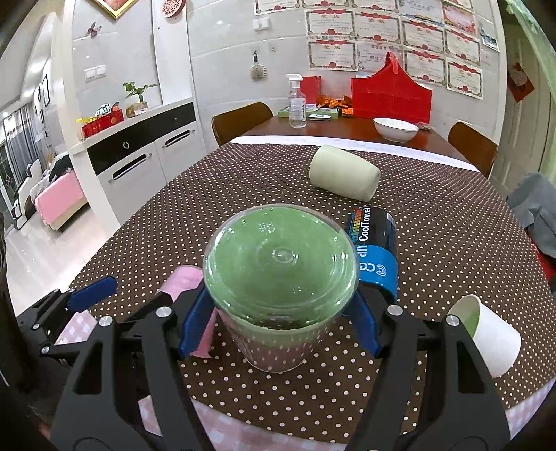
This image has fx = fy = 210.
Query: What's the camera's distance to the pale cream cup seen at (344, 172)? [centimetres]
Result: 32.5 centimeters.
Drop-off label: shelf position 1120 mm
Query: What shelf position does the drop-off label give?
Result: 1120 mm
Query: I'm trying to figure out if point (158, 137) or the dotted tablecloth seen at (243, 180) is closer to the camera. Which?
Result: The dotted tablecloth seen at (243, 180).
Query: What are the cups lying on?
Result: They are on a table covered with a dark cloth that has small light dots.
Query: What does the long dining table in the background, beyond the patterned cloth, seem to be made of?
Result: Brown wood, by the look of it.
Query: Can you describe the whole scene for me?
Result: A gripper with green round pads is reaching over a table in a bright room, with a cup in front of it. Other cups and a black-and-blue container lie around on the table. Behind are chairs, a clear pump bottle, a white bowl, a red bag and a wall covered in posted sheets.
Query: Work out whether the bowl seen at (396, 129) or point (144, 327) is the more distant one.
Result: The bowl seen at (396, 129).
